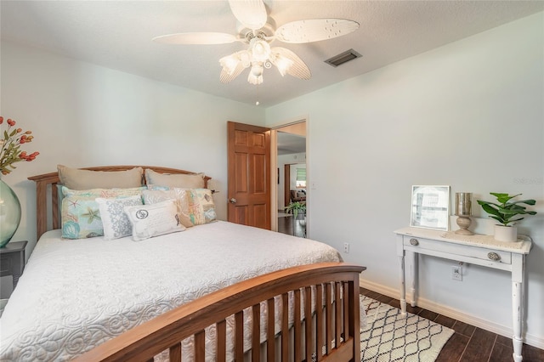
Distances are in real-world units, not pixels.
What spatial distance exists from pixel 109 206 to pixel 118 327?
4.23 feet

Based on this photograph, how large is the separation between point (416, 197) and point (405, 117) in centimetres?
81

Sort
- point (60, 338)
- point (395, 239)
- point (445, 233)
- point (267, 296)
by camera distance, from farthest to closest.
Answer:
point (395, 239) → point (445, 233) → point (267, 296) → point (60, 338)

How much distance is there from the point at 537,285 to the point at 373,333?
122cm

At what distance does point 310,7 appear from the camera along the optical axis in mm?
1659

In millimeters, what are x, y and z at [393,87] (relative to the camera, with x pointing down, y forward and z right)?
(-981, 2520, 1274)

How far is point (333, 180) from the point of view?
3068 millimetres

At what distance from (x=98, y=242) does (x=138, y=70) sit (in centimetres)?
188

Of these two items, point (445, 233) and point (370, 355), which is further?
point (445, 233)

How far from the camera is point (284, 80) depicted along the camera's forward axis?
2.91 m

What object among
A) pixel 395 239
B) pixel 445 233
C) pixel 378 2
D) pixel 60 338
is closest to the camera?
pixel 60 338

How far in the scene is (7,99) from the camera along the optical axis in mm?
2074

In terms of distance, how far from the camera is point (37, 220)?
2127 mm

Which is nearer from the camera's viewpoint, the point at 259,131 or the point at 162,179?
the point at 162,179

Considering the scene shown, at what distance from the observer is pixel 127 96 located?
2.67 meters

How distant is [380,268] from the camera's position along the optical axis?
8.63 feet

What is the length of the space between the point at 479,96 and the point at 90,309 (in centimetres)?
287

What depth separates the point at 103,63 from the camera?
244cm

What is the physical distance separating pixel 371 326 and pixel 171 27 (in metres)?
2.90

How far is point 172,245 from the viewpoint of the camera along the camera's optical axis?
162 centimetres

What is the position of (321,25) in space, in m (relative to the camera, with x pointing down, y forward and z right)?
(-0.91, 1.42, 0.29)

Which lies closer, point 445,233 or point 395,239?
point 445,233

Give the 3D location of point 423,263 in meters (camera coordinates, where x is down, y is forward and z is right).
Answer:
(0.79, 2.33, 1.46)
